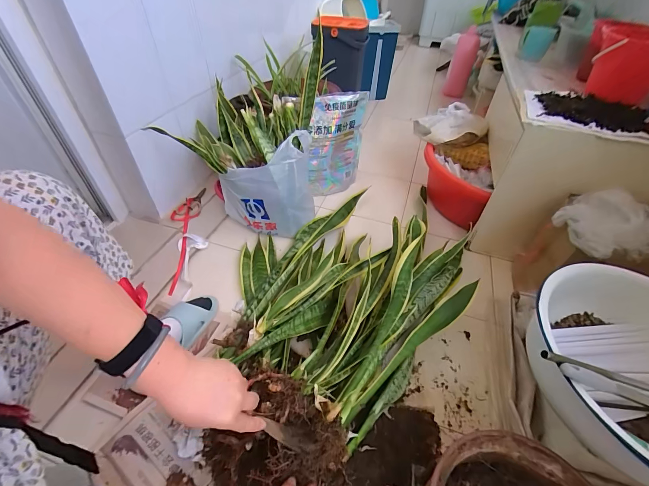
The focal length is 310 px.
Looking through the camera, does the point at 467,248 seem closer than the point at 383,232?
Yes

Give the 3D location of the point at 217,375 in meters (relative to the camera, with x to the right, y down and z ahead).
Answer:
(-0.128, 0.158, 0.367)

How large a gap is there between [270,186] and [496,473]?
31.18 inches

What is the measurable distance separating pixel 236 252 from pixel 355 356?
0.529 m

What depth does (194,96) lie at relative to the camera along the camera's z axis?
102.8 centimetres

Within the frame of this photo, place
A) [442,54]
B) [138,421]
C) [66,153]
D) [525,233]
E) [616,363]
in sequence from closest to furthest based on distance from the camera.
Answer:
[616,363] < [138,421] < [66,153] < [525,233] < [442,54]

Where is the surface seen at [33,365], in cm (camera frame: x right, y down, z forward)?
(-35.8, 15.1, 37.8)

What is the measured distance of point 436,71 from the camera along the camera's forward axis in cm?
249.4

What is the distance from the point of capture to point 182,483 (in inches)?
21.63

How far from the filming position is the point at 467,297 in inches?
28.44

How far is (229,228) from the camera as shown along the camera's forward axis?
3.319 ft

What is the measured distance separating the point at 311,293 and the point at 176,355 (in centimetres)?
42.6

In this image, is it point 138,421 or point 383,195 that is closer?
point 138,421

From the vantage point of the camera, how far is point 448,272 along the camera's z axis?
2.901 ft

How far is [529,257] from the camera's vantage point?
33.44 inches

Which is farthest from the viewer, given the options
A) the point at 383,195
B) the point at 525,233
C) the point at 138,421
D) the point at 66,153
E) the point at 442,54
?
the point at 442,54

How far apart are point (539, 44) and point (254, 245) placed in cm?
130.5

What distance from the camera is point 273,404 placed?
0.510m

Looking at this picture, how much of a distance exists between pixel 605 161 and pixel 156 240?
122.2 cm

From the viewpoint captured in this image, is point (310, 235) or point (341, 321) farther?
point (310, 235)

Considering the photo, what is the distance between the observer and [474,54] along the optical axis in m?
1.917

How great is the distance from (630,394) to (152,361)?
0.650 meters

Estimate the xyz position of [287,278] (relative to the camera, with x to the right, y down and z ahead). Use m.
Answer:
(-0.100, 0.095, 0.827)
